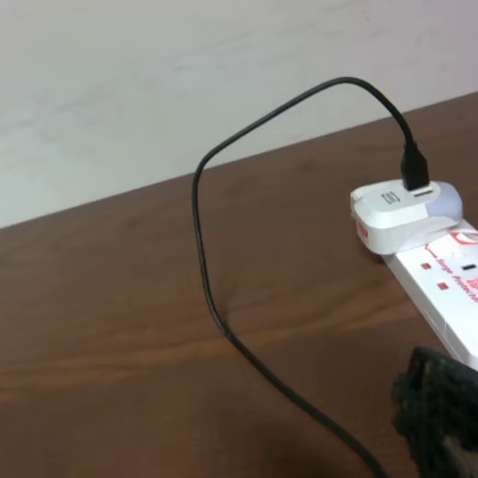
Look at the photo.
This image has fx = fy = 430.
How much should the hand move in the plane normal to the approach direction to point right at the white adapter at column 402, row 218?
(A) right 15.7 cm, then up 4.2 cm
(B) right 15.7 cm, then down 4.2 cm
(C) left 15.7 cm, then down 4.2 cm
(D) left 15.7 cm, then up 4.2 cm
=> B
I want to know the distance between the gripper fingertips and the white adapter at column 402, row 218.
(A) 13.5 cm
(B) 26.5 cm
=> B
